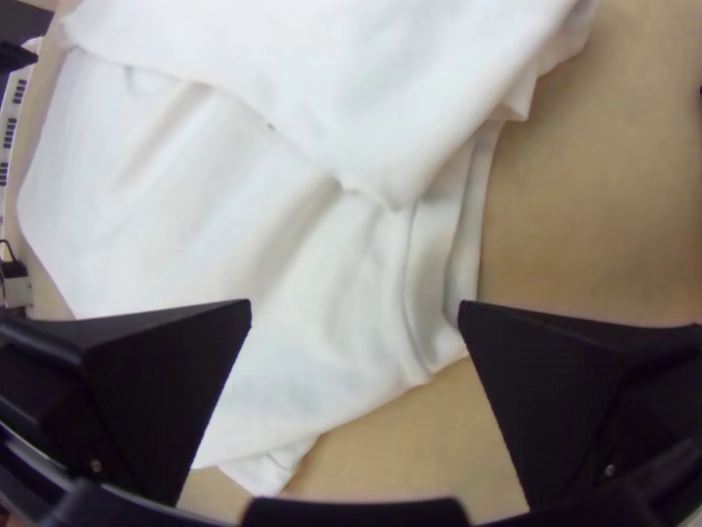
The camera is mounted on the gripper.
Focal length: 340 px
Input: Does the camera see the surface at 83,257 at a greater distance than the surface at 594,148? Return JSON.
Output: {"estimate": true}
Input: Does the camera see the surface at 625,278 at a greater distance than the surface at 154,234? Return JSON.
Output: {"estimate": false}
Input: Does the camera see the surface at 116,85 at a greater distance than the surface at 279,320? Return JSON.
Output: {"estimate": true}
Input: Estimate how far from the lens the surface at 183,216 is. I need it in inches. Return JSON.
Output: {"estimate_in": 8.1}
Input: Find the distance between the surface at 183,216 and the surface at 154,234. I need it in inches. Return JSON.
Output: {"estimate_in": 1.5}
